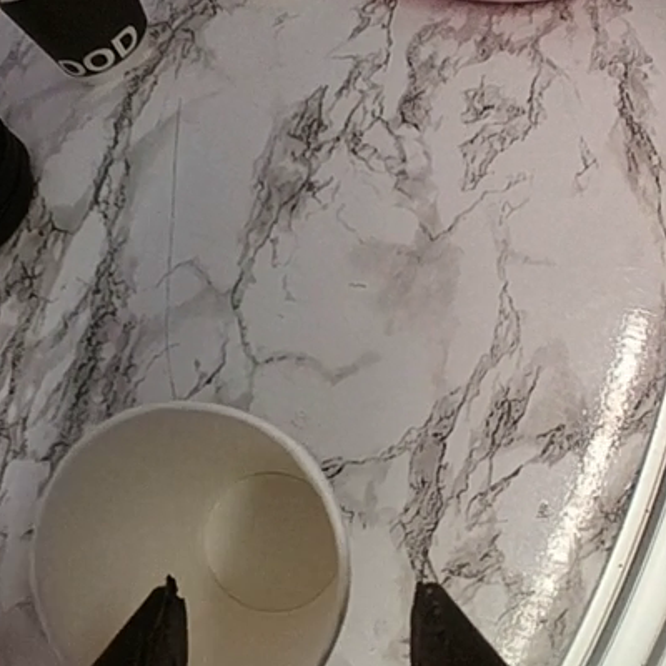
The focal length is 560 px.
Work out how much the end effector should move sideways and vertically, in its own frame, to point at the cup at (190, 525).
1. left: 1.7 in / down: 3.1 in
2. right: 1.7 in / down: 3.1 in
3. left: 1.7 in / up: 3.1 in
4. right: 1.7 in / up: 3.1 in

1. left: 1.7 in / down: 3.1 in

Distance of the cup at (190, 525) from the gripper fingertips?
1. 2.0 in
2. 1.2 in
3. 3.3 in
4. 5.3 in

4. 5.3 in

